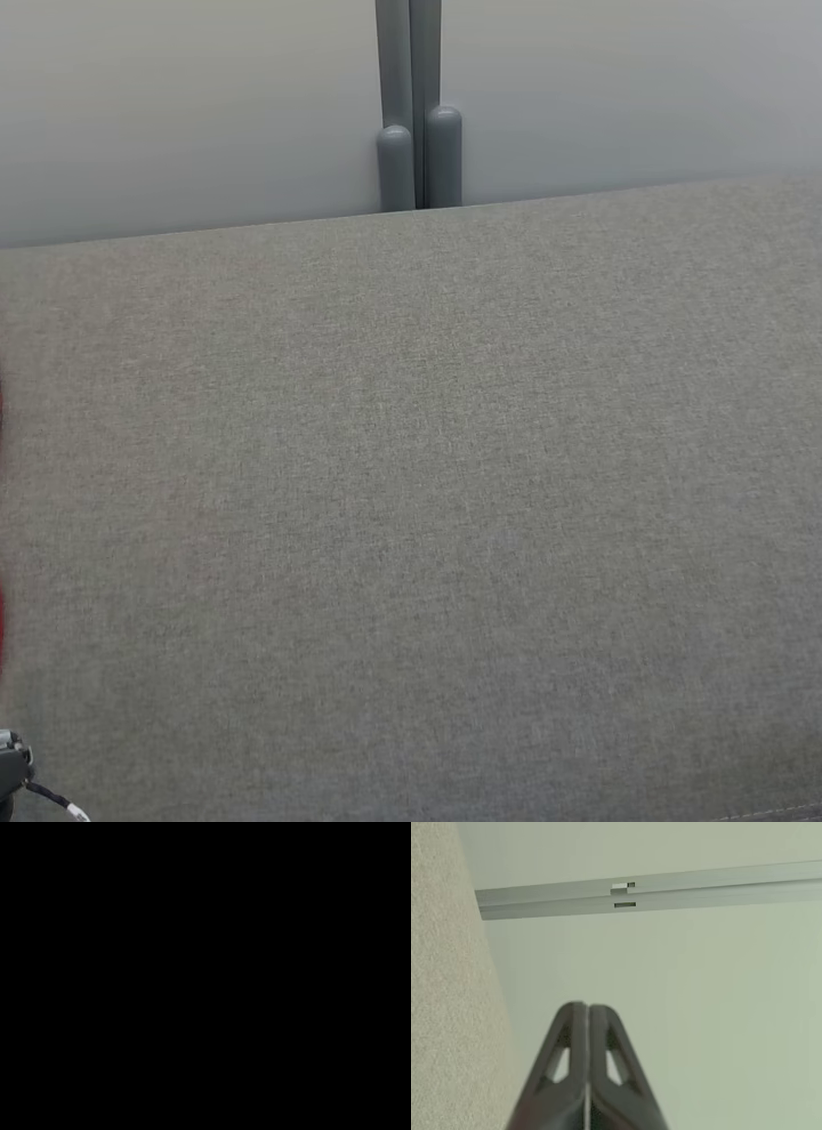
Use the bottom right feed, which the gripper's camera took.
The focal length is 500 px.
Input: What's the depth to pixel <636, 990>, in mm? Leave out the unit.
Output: 870
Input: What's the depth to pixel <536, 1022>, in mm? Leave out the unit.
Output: 915
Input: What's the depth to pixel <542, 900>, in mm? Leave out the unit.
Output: 759
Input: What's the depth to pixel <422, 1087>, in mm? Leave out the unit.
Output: 269
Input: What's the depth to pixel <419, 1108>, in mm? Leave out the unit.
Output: 262
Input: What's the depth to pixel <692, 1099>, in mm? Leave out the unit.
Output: 1047
